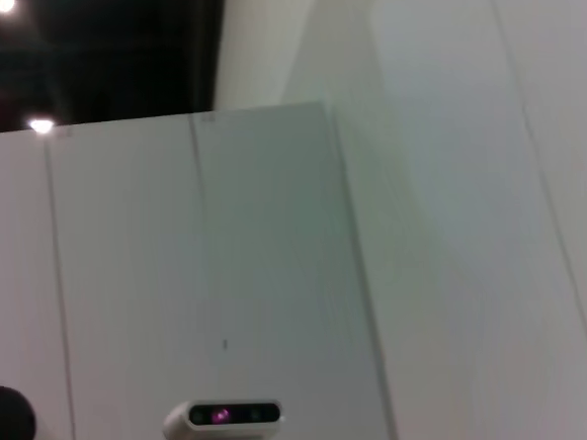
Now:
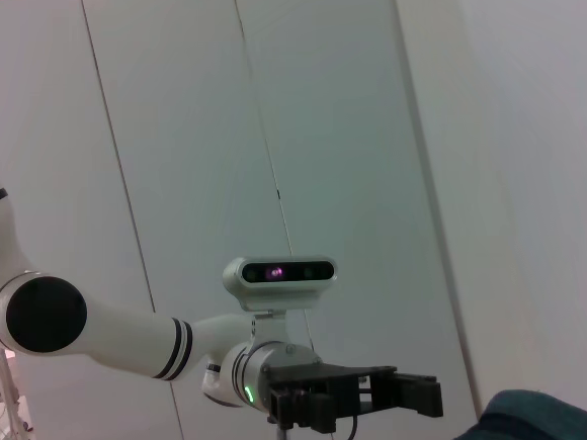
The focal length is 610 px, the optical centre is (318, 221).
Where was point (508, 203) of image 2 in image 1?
[452, 359]
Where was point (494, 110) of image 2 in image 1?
[438, 269]
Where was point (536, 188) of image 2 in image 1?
[479, 344]
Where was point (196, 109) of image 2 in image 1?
[148, 254]
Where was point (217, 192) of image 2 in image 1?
[158, 339]
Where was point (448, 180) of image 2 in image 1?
[393, 337]
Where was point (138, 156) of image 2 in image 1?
[81, 297]
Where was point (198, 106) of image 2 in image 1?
[150, 252]
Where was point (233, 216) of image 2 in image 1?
[173, 365]
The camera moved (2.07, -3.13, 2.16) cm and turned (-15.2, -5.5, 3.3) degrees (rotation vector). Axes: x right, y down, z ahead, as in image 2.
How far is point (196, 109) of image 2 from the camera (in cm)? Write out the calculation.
Match in image 1: (148, 254)
Lens distortion: small
With the camera's turn undone = (148, 254) rotated by (15.2, 5.5, -3.3) degrees = (205, 99)
Shift in y = 99 − 109 = -10 px
Pixels from centre = 99 − 221 = -122 px
Depth = (focal length × move down − pixels from centre × move ahead) ÷ shift = (610 × (-3.13) − (-122) × 2.16) ÷ (-10) = (-1909.3 − (-263.52)) ÷ (-10) = -1645.78 ÷ (-10) = 164.6 cm
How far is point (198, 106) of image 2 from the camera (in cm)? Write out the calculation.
Match in image 1: (150, 252)
Lens distortion: small
With the camera's turn undone = (150, 252) rotated by (15.2, 5.5, -3.3) degrees = (207, 97)
Shift in x = 207 − 198 = 9 px, too small to triangulate
Depth by eye ≈ 164.8 cm
